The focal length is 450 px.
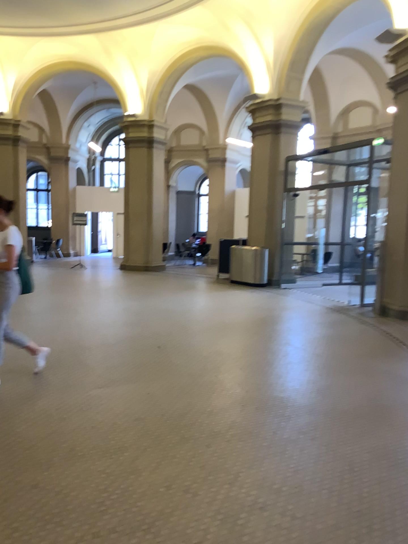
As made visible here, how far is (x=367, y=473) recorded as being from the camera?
285 centimetres

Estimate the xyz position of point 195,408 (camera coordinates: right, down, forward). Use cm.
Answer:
(-6, 119, 375)

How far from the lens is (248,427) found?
3426mm

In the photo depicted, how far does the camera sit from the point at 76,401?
3807 millimetres

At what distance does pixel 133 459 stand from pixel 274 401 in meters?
1.48

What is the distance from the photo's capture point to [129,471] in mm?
2781

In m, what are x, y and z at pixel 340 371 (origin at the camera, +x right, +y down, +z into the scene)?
(1.45, 1.13, 4.77)

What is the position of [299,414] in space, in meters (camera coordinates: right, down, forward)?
(0.80, 1.22, 3.70)

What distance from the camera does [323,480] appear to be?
276cm

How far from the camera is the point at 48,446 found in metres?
3.06

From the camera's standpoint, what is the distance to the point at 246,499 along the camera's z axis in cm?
254

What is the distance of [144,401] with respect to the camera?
3.85m

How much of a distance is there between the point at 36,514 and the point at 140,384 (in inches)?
74.8

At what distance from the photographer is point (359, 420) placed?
3635 millimetres
